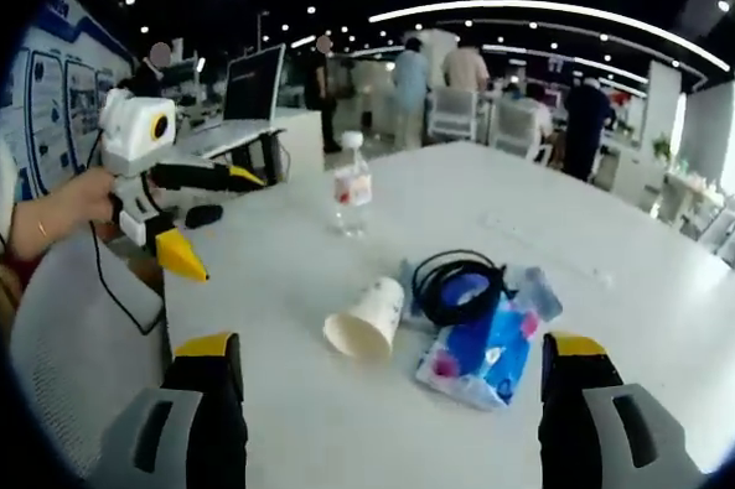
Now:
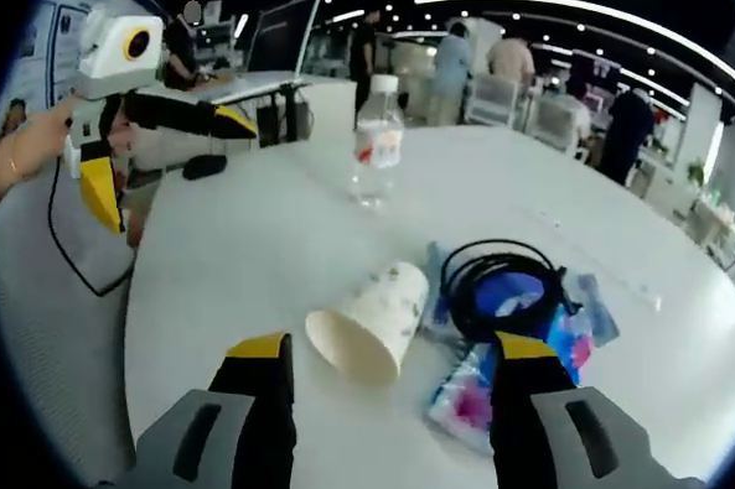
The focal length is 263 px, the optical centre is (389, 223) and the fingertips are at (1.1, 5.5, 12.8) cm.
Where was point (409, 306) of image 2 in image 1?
[391, 307]
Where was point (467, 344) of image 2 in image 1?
[437, 328]
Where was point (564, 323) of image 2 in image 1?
[510, 306]
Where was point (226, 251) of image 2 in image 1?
[244, 287]
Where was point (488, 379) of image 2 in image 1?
[452, 349]
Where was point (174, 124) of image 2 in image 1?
[194, 184]
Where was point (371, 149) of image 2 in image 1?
[348, 192]
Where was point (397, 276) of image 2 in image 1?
[381, 287]
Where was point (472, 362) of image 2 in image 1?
[441, 339]
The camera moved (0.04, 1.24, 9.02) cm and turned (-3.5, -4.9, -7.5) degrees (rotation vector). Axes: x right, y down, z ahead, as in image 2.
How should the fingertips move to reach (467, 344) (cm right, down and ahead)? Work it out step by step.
Match in image 1: (437, 328)
Lens distortion: too large to triangulate
Estimated depth ≈ 19.3 cm
Right of the camera ≈ 6.4 cm
Down from the camera ≈ 10.0 cm
From the fingertips = (right, down, depth) - fingertips = (6.4, 10.0, 19.3) - (1.1, 5.5, 12.8) = (5.3, 4.5, 6.5) cm
Between the fingers? no
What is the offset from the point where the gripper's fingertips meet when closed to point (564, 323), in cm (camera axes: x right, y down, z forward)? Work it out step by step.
Match in image 1: (510, 306)
Lens distortion: too large to triangulate
Estimated depth ≈ 18.5 cm
Right of the camera ≈ 15.7 cm
Down from the camera ≈ 9.0 cm
From the fingertips = (right, down, depth) - fingertips = (15.7, 9.0, 18.5) - (1.1, 5.5, 12.8) = (14.6, 3.5, 5.7) cm
Between the fingers? no
